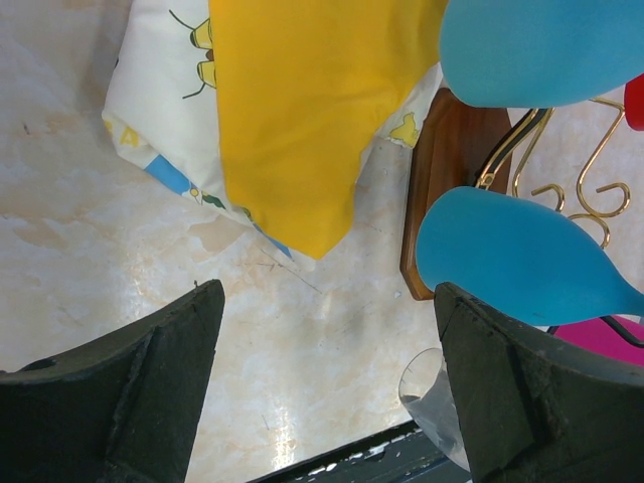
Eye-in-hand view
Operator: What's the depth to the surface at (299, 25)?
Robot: 0.263 metres
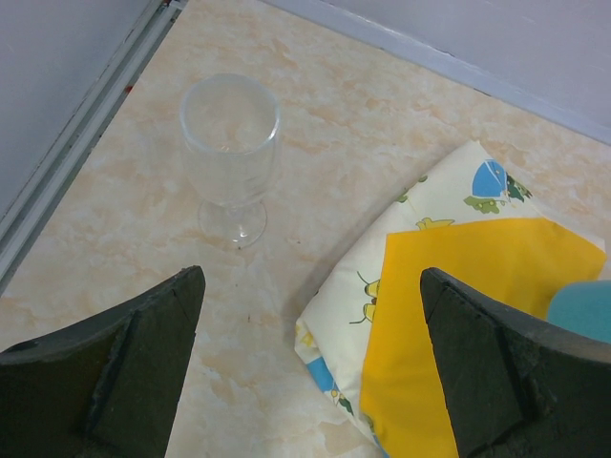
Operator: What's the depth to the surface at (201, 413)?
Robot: 0.322 metres
